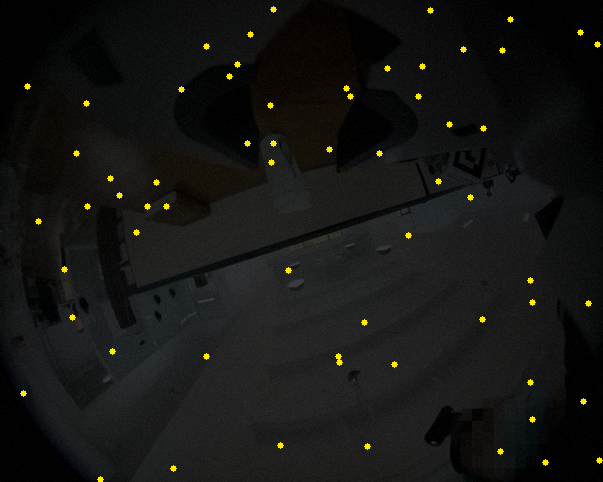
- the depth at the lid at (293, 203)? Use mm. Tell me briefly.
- Depth: 279 millimeters.
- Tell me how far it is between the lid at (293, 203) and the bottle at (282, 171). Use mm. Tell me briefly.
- Best guess: 70 millimeters.
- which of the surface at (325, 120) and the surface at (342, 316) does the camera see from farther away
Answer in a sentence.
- I'd go with the surface at (342, 316).
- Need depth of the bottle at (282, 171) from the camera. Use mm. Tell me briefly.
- Approximately 271 millimeters.
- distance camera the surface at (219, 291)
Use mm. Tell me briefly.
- About 3078 millimeters.
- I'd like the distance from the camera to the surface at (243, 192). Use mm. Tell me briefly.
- Depth: 565 millimeters.
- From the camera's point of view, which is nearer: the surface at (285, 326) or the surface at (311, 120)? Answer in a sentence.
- The surface at (311, 120) is nearer.
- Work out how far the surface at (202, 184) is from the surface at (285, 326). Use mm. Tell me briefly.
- Roughly 4568 millimeters.
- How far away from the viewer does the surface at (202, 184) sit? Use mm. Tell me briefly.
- Depth: 388 millimeters.
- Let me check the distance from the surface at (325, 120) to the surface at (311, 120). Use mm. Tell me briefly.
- About 40 millimeters, straight-line.
